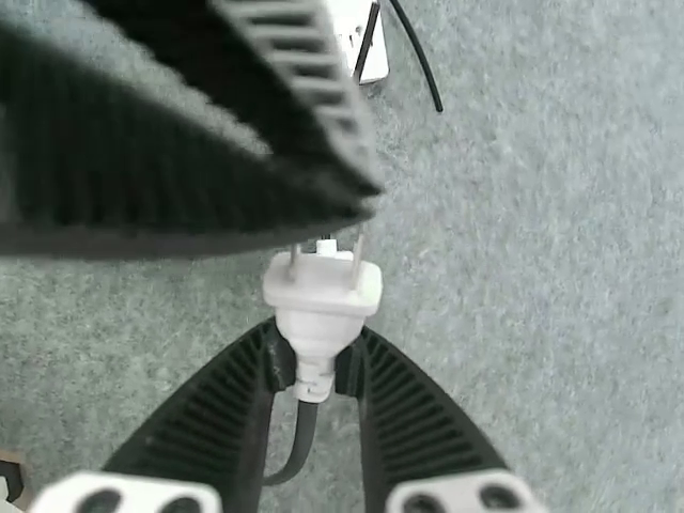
1. Estimate how far from the lens the white two-prong plug at (320,293) is. (Unit: centimeters)
12.2
2. Is pixel (58,412) nearer to the point the photo was taken from than pixel (307,210)? Write 1 for yes and 0 for no.
0
3. Depth of pixel (343,149) from the viewer? (Unit: centimeters)
8.1
4. Between the white two-prong plug at (320,293) and pixel (343,149), what's the distance? (Unit: centimeters)
5.0
5. Of pixel (264,378) and pixel (540,369), which is a longer way from the camera?
pixel (540,369)
